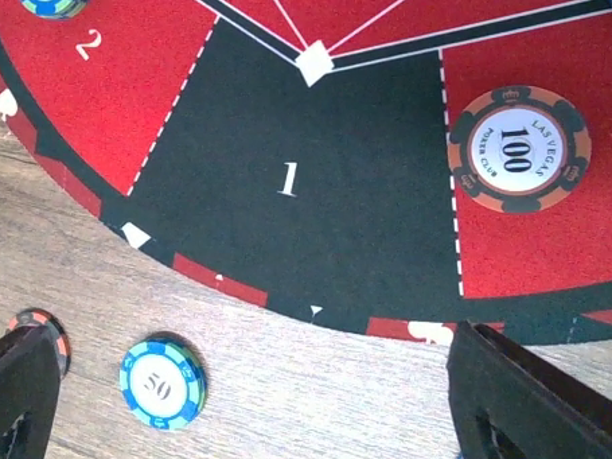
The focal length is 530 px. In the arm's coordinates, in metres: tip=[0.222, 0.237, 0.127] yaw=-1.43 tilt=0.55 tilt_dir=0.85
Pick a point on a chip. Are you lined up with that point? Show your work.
Chip: at (519, 140)
Where the gripper would land: (360, 251)
Offset right in the picture ≈ 0.051 m
Offset up in the picture ≈ 0.041 m
Picture right, in the arm's axes = (cos(yaw), sin(yaw)) = (cos(-1.43), sin(-1.43)) = (0.140, -0.990)
Picture up, in the arm's axes = (-sin(yaw), cos(yaw)) = (0.990, 0.140)
Move = offset right × picture right + offset up × picture up = 0.051 × (0.140, -0.990) + 0.041 × (0.990, 0.140) = (0.048, -0.045) m
New position = tip + move = (0.222, 0.237) + (0.048, -0.045) = (0.270, 0.192) m
Distance to move = √(0.048² + (-0.045)²) = 0.066 m
Lined up (within 0.02 m)? 0.066 ≥ 0.02, so no
